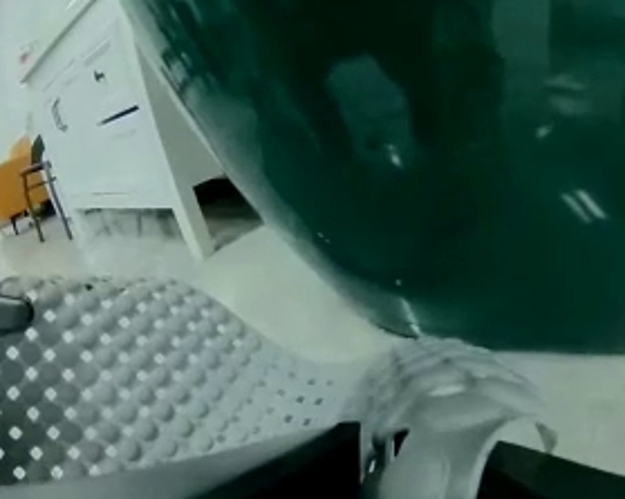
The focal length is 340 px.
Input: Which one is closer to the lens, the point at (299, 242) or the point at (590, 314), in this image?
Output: the point at (590, 314)
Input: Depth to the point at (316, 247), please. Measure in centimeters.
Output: 43.4 centimetres
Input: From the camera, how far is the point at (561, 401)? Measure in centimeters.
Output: 30.5 centimetres
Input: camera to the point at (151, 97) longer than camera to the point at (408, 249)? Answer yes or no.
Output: yes
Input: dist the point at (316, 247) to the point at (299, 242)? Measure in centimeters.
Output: 3.1 centimetres
